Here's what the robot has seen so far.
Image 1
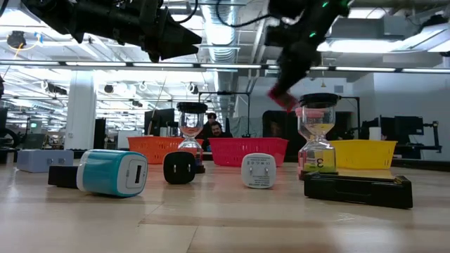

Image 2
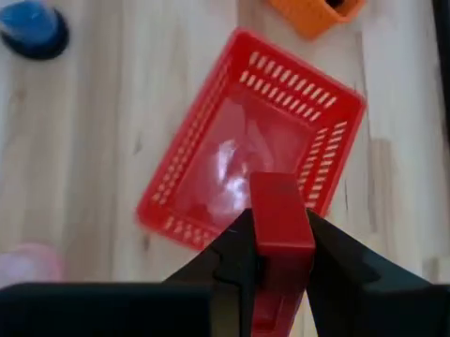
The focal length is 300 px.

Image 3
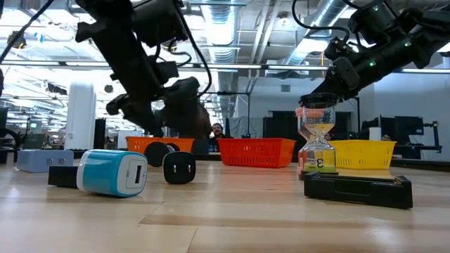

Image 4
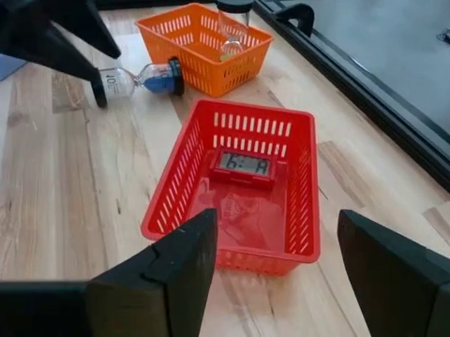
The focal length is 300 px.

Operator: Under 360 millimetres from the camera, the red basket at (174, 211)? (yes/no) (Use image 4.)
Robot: Yes.
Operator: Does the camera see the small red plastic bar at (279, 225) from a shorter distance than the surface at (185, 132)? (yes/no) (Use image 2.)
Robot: Yes.
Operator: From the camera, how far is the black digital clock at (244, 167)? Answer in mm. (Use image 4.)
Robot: 290 millimetres or so.
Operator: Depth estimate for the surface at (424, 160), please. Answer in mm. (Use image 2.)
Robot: Somewhere near 293 millimetres.
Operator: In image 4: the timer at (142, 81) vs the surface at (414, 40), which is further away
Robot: I think the surface at (414, 40).
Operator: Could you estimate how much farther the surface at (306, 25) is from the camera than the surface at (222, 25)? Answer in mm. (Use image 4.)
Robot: About 171 millimetres further away.
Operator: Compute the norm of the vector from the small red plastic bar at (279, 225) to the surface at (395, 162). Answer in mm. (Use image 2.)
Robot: I'd say 252 millimetres.
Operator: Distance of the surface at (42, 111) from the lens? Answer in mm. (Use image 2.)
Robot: 240 millimetres.
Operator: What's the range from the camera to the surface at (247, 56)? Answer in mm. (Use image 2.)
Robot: Estimated at 234 millimetres.
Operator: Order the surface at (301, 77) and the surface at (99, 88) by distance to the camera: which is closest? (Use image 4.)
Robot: The surface at (99, 88) is closest.
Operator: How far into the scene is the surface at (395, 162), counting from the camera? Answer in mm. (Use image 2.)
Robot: Roughly 286 millimetres.
